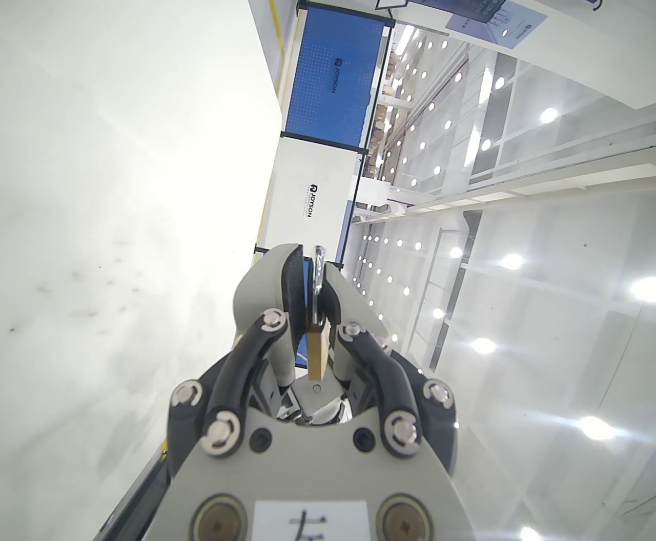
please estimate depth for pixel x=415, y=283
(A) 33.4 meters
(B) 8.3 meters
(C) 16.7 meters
(B)

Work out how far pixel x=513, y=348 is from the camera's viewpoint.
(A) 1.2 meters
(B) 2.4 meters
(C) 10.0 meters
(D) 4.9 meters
(D)

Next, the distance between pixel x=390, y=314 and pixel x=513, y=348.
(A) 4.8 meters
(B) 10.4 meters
(A)

